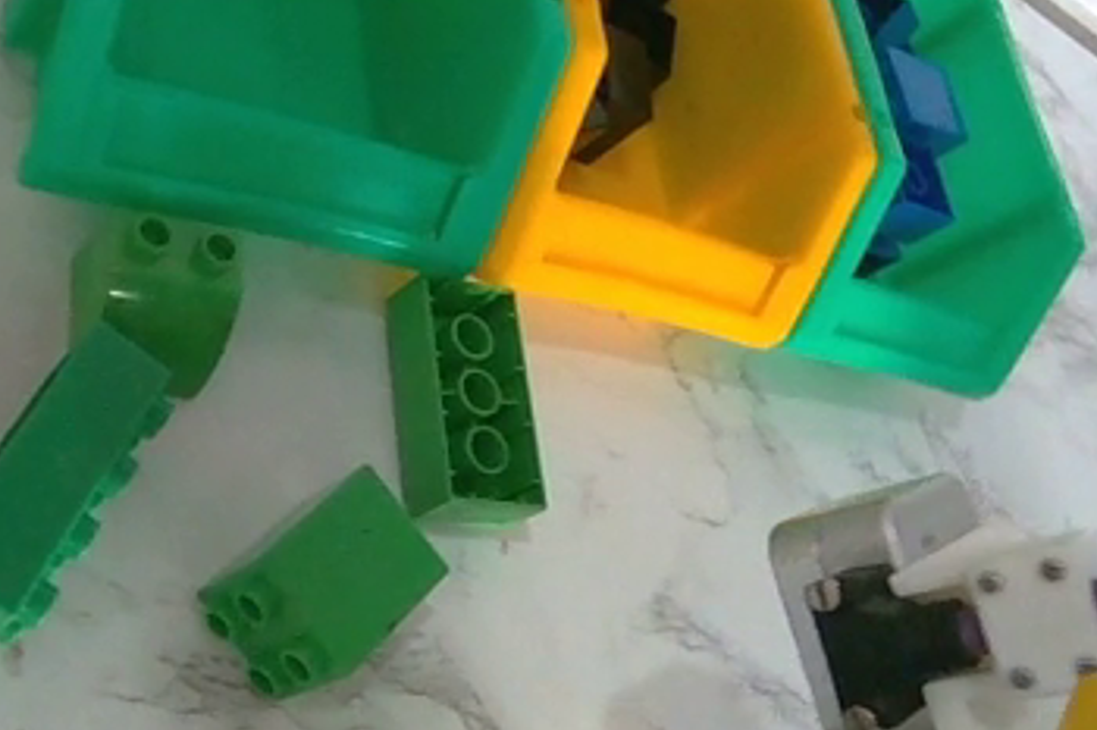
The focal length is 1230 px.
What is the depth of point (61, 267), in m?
0.292
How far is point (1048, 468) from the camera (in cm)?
52.1
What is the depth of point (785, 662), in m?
0.381
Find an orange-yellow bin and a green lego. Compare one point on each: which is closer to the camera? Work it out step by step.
Orange-yellow bin: at (672, 230), depth ≈ 35.4 cm
Green lego: at (333, 587), depth ≈ 26.3 cm
Comparison: 26.3 < 35.4
Closer to the camera: green lego
